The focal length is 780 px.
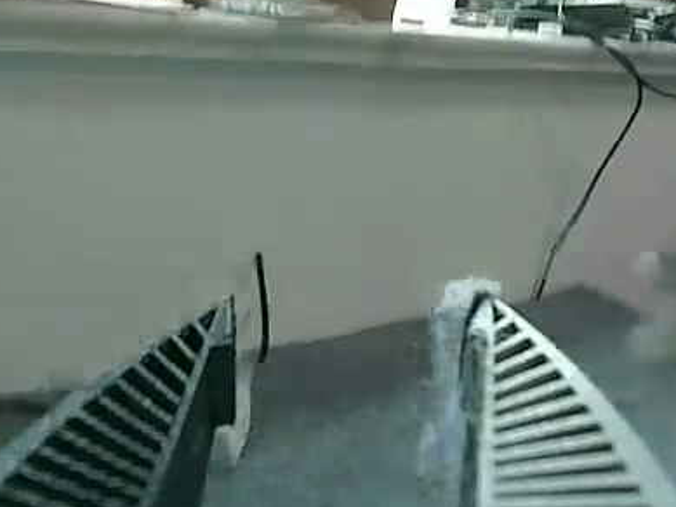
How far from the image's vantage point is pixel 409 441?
50.5cm

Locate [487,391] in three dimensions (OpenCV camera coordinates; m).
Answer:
(0.019, 0.017, 0.103)

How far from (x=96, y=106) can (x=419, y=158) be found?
0.852 ft

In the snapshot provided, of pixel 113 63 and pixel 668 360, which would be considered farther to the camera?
pixel 668 360

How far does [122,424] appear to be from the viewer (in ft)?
0.323

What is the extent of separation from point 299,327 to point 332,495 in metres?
0.187

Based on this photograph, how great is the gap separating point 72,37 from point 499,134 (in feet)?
1.168

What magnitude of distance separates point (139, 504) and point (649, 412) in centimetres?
54.7

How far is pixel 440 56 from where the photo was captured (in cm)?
58.4

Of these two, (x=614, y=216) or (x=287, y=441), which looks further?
(x=614, y=216)

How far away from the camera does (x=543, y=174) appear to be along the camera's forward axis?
694 mm

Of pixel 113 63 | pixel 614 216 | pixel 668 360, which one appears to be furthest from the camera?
pixel 614 216

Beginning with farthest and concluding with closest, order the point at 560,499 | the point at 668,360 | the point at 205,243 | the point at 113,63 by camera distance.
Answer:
the point at 668,360 > the point at 205,243 > the point at 113,63 > the point at 560,499

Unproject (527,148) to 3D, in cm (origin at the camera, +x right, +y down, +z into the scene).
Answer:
(15.9, -8.9, 67.2)

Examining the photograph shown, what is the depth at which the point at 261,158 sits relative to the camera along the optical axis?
0.543m

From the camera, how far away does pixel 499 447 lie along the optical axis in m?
0.095

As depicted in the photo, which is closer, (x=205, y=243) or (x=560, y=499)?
(x=560, y=499)

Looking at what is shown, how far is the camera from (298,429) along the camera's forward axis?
501 millimetres

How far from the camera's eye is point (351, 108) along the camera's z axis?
56.4 centimetres

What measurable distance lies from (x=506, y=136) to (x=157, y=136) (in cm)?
30.1

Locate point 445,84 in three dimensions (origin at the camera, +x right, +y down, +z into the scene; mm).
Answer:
(82, -129, 598)

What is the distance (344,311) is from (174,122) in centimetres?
22.0

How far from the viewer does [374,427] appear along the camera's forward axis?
51.4 cm
